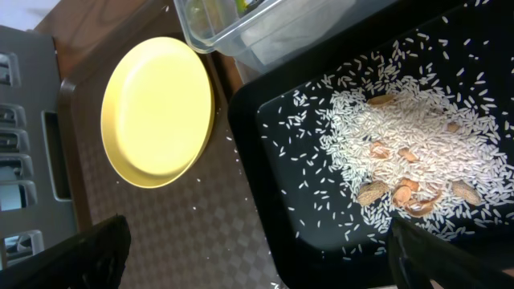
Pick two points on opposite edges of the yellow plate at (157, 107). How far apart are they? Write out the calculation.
Actual size ≈ 18.2 cm
Opposite edges: (157, 38), (157, 186)
Size in pixels = 186 − 38 = 148 px
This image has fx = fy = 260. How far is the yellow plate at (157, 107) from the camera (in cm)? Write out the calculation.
Distance = focal length × actual size ÷ size in pixels = 260 × 18.2 ÷ 148 = 32.0 cm
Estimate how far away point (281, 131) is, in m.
0.259
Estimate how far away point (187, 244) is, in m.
0.305
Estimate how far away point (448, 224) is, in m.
0.194
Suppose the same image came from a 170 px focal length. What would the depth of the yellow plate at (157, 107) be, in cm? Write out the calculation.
Distance = focal length × actual size ÷ size in pixels = 170 × 18.2 ÷ 148 = 20.9 cm
